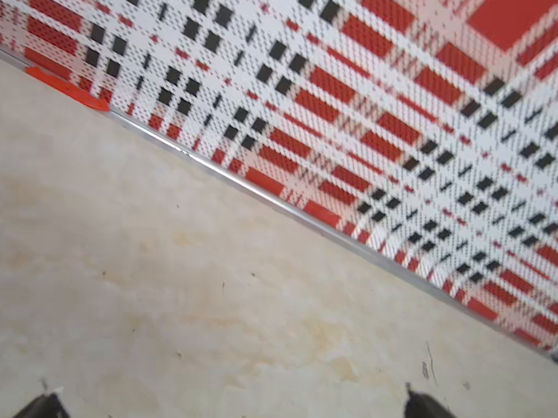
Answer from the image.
the camera and the spot at pixel <243, 284> less than 30 centimeters apart? Answer yes or no.
=> no
Has the spot at pixel <505, 62> got more than 30 centimeters of space between it and the camera? Answer yes or no.
=> yes
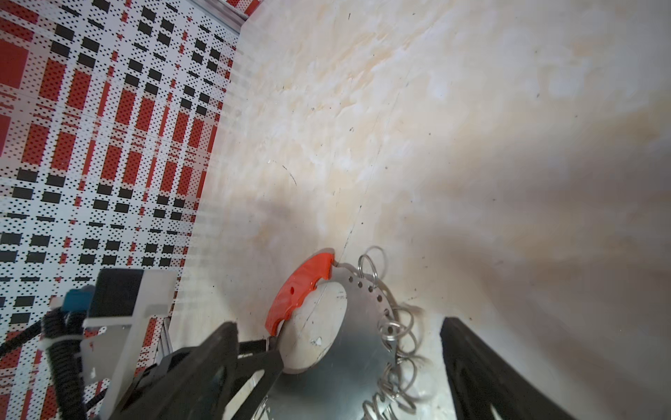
the camera and the spot at pixel <598, 387> less than 6.7 centimeters apart? Answer yes or no.
=> no
Has the spot at pixel <312, 299> got more than 38 centimeters of space between it and the camera? Answer yes or no.
=> no
